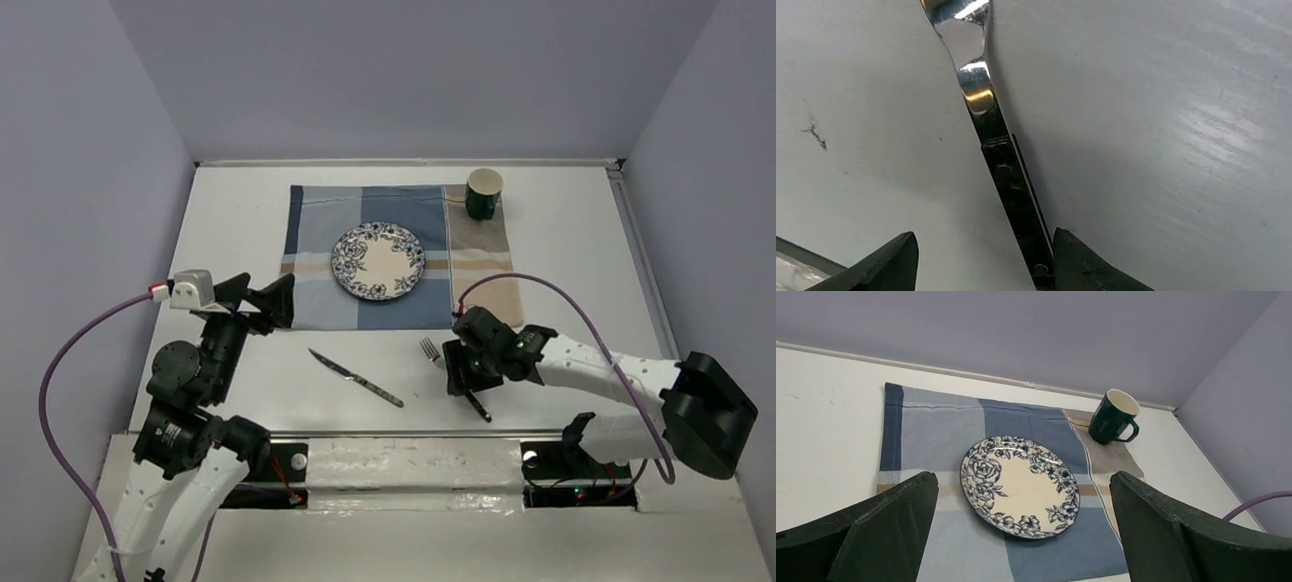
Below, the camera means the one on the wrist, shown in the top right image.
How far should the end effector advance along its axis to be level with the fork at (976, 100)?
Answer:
Approximately 0.032 m.
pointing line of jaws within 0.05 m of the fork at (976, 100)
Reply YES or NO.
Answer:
YES
